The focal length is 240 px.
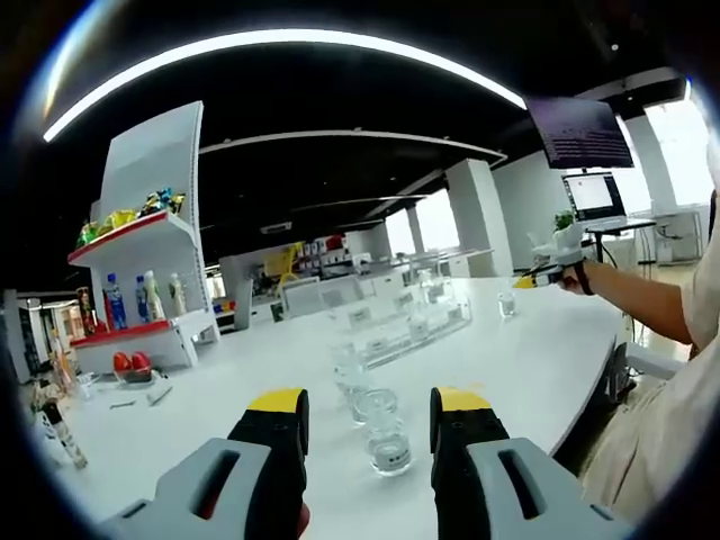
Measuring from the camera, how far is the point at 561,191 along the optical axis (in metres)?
3.337

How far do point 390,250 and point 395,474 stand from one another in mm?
5923

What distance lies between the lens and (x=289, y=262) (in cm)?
275.3

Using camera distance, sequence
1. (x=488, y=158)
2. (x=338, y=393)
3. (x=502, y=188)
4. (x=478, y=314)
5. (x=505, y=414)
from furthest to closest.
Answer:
(x=502, y=188), (x=488, y=158), (x=478, y=314), (x=338, y=393), (x=505, y=414)

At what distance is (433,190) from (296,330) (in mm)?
5283

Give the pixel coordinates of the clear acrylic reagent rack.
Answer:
(396, 325)

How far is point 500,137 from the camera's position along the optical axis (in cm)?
347.7

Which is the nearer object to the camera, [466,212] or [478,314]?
[478,314]

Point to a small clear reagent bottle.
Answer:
(388,434)

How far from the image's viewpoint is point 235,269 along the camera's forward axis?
543.3 centimetres

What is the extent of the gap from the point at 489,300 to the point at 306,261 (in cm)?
528.4

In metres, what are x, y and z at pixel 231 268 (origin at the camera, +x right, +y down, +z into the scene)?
(-3.487, -0.147, 5.382)

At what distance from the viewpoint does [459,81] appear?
2086 mm

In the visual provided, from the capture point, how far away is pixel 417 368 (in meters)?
0.401

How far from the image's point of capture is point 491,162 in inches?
175.99

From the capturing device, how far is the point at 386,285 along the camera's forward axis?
9.213 ft

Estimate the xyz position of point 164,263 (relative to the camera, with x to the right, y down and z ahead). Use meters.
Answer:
(-0.909, -0.046, 0.778)

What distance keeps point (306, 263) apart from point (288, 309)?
4.535 meters

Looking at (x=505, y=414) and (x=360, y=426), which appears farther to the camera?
(x=360, y=426)

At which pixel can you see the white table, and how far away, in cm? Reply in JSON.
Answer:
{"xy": [529, 360], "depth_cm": 30.2}
